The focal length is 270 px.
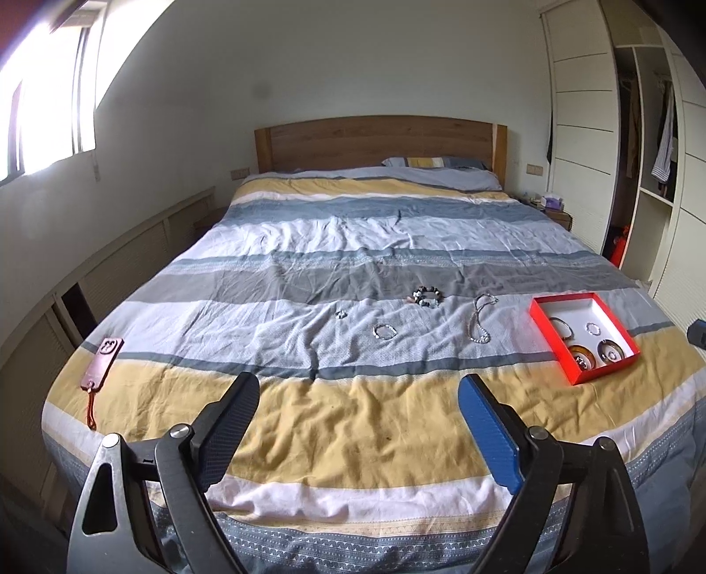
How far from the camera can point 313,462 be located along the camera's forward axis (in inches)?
11.32

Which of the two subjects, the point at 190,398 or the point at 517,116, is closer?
the point at 190,398

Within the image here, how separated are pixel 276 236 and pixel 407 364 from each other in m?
0.698

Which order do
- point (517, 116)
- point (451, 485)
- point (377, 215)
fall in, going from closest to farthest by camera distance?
point (451, 485), point (377, 215), point (517, 116)

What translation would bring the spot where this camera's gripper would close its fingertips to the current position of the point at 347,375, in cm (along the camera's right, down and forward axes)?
(-1.7, 7.9, 27.0)

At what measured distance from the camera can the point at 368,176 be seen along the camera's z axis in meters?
1.490

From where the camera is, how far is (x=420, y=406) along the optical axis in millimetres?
344

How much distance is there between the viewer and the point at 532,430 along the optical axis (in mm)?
70

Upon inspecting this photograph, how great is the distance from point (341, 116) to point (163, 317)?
175.8cm

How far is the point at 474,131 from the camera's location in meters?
1.561

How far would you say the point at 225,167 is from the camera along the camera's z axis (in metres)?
1.803

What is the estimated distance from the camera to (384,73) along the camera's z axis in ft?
4.631

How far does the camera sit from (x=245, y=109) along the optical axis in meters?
1.539

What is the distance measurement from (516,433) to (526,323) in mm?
494

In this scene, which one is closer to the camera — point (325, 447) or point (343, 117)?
point (325, 447)

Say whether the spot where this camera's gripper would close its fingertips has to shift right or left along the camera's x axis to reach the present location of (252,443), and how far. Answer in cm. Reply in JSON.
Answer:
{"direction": "left", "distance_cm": 13.9}

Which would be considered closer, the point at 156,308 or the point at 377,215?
the point at 156,308

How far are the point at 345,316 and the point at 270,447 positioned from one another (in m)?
0.285

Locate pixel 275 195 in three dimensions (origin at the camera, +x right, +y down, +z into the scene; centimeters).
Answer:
(-45.6, -57.5, 136.2)

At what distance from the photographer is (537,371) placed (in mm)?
373

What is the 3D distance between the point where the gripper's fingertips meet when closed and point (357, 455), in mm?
214

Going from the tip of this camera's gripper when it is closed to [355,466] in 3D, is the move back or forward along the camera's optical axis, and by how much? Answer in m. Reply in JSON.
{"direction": "forward", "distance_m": 0.144}

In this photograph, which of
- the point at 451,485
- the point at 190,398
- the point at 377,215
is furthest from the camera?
the point at 377,215

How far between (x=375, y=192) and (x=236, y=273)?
96.2cm

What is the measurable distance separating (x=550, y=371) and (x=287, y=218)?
1.088 metres

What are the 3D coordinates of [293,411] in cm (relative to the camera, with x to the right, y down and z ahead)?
(-8.9, 15.1, 34.3)

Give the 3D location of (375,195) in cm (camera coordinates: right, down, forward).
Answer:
(8.7, -54.9, 134.7)
